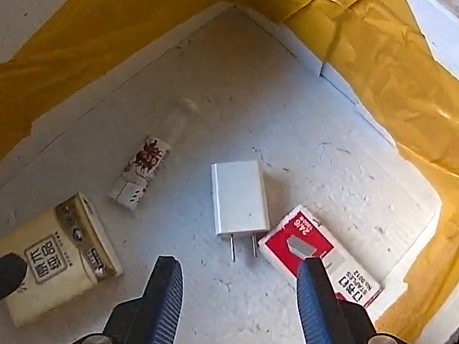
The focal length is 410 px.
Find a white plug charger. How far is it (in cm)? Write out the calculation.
Location: (239, 200)
Edge pixels: (213, 213), (266, 207)
Apparent size = sqrt((266 - 213)^2 + (213 - 207)^2) = 53 px
Actual size: about 3.0 cm
Depth = focal length * actual size / apparent size = 410 * 3.0 / 53 = 23.2 cm
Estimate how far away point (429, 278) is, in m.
0.174
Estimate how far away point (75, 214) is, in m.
0.217
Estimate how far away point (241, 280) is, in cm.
23.2
